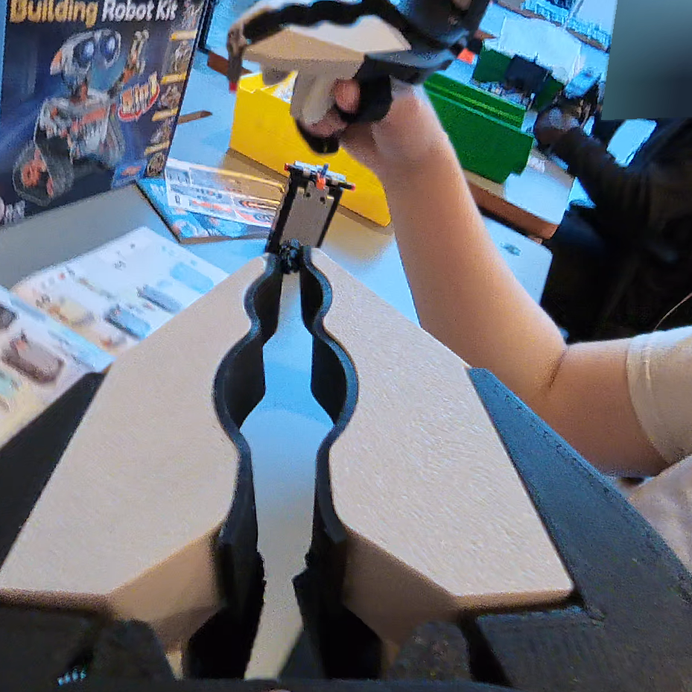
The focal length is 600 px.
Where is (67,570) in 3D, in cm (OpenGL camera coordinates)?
(-3.1, -2.5, -6.6)

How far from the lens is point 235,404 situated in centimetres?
9.7

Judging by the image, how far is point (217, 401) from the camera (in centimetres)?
8.9

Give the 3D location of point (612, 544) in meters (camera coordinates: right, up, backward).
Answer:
(0.030, -0.022, -0.073)

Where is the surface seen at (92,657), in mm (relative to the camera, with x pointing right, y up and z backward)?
(-25, -31, -60)

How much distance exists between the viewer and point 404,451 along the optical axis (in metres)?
0.083

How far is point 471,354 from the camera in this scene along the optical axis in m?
0.498

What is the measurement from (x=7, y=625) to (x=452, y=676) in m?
0.045

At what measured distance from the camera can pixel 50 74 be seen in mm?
480

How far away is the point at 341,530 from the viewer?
7.3 centimetres

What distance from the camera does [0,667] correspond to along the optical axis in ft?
0.188

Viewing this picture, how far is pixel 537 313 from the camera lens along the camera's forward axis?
0.506m

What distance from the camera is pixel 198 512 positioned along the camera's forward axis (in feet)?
0.240
